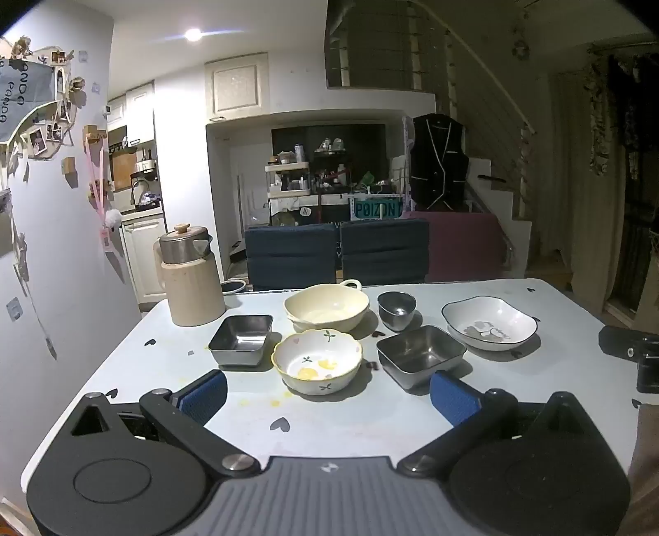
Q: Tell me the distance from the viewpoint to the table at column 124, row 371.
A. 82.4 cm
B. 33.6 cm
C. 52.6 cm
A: C. 52.6 cm
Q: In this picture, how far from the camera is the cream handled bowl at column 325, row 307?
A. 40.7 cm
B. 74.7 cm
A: B. 74.7 cm
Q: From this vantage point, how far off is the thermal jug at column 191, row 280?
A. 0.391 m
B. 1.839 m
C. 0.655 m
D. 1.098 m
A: C. 0.655 m
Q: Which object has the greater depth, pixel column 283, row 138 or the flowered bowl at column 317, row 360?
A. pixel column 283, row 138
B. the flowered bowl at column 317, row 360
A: A. pixel column 283, row 138
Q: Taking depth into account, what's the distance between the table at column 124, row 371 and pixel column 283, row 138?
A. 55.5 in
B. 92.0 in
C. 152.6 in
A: B. 92.0 in
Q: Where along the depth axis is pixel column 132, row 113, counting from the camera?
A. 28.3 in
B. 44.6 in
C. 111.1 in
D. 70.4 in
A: D. 70.4 in
